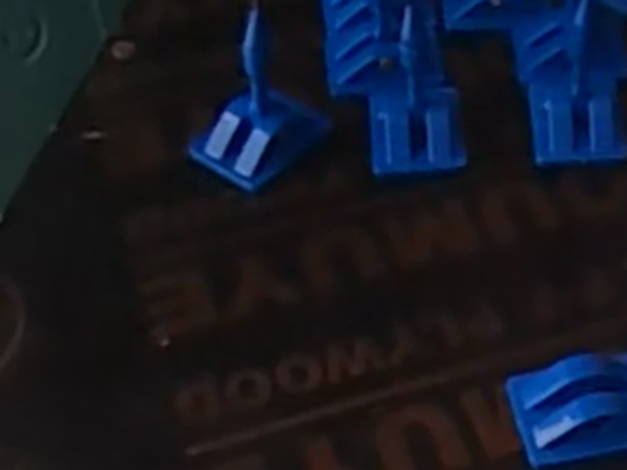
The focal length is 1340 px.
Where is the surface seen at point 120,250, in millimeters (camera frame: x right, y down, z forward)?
(-66, 6, 472)

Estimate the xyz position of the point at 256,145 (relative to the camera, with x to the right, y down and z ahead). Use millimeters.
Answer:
(-20, -32, 492)

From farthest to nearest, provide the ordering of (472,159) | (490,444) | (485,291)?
(472,159), (485,291), (490,444)

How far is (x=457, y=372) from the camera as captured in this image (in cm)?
42.3

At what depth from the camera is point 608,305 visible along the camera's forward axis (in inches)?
17.24

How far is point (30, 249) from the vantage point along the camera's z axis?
478 millimetres

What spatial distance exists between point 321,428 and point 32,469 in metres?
0.088

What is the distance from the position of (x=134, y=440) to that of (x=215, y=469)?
28 millimetres

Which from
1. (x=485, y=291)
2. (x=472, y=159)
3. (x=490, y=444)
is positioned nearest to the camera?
(x=490, y=444)

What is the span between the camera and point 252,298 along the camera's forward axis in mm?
454

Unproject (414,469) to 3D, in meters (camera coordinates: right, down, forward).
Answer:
(0.030, 0.071, 0.401)

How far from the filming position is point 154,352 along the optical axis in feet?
1.443

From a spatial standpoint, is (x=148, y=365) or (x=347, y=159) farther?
(x=347, y=159)

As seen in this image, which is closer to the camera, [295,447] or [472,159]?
[295,447]

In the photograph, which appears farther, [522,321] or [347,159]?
[347,159]

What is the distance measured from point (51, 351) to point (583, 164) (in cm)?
19.7

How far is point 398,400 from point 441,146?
0.110m

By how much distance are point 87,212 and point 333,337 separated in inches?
4.21

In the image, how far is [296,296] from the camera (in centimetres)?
45.2

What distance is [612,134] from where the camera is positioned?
0.484 meters

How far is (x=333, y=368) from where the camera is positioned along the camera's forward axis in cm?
43.0

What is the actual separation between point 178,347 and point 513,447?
115 mm

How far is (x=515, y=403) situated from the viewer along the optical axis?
0.408 m
